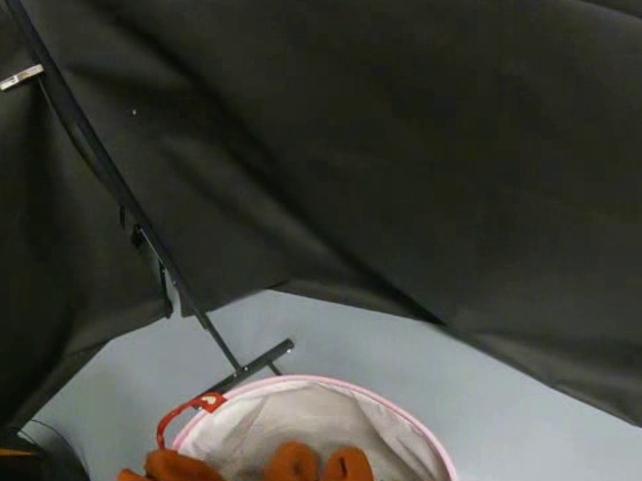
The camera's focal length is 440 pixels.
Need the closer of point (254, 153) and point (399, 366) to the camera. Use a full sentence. Of point (254, 153) and point (399, 366), the one in front from the camera's view is point (254, 153).
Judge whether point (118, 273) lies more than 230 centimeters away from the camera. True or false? false
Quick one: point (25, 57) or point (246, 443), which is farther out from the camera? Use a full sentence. Between point (246, 443) and point (25, 57), the one lying at greater depth is point (25, 57).
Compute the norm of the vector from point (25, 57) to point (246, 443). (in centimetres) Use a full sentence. The vector from point (25, 57) to point (246, 443) has a length of 95.2 centimeters.
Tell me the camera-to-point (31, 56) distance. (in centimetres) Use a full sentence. From where the picture was taken, point (31, 56) is about 65.7 centimeters away.
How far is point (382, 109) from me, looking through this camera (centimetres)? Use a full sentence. From the viewpoint of this photo, point (382, 109) is 60.6 centimeters away.
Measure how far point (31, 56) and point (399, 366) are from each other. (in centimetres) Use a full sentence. distance from point (31, 56) to point (399, 366) is roughly 123.5 centimeters
